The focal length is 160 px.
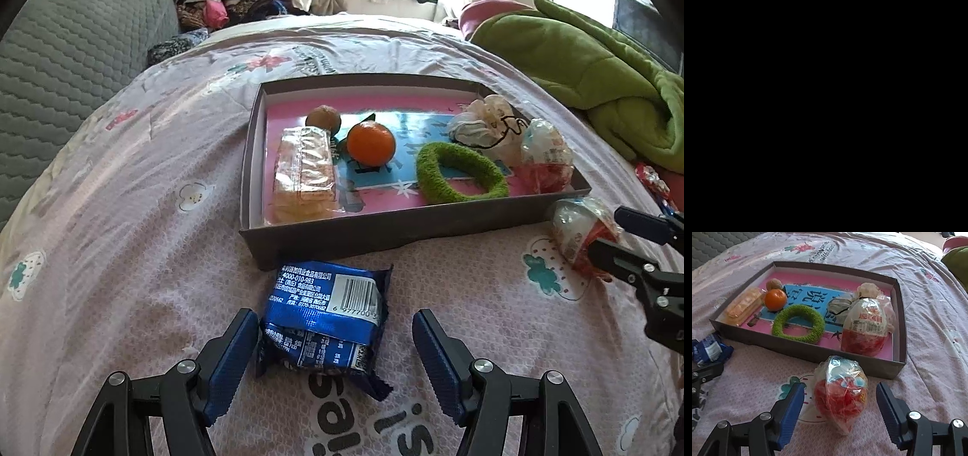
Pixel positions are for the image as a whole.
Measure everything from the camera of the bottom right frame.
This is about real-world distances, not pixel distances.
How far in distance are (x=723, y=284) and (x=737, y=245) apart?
0.48 metres

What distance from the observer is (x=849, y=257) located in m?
0.43

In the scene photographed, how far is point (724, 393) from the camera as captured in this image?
15.1 cm

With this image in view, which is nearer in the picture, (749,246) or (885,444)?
(885,444)

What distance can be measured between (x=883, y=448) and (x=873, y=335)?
119 mm

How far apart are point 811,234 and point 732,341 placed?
2.296 ft

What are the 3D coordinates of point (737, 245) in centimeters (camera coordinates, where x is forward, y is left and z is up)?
(57.9, 49.1, 50.6)

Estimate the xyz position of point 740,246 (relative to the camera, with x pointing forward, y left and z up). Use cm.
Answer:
(53.7, 43.2, 45.4)

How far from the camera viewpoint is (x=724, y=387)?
6.15 inches

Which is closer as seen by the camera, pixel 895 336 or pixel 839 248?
pixel 895 336

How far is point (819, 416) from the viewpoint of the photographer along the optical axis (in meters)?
0.14

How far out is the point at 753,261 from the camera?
0.40m

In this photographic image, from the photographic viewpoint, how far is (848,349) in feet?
0.57

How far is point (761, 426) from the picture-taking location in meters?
0.07

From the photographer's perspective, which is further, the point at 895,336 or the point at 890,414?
the point at 895,336

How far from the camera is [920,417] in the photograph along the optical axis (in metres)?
0.07

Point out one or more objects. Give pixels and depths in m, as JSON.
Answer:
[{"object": "shallow dark box", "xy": [797, 351], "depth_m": 0.184}, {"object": "wrapped egg toy", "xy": [865, 328], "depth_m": 0.160}, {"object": "blue snack packet", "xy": [711, 349], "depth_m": 0.172}]

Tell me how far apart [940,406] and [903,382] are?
60mm
